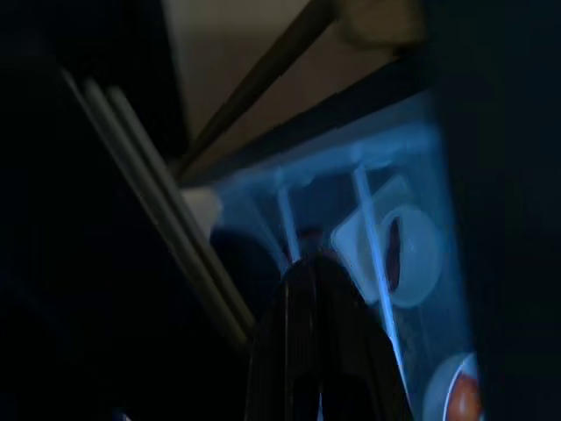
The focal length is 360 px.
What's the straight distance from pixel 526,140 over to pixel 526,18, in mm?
Roughly 31 millimeters.
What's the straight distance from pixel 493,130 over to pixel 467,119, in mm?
Roughly 9 millimeters.
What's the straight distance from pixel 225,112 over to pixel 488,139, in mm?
Roughly 513 millimeters.
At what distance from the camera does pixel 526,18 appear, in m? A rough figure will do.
Close to 0.09 meters.
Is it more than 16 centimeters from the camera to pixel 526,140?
No
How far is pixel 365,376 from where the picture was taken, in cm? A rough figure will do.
7 centimeters, roughly.
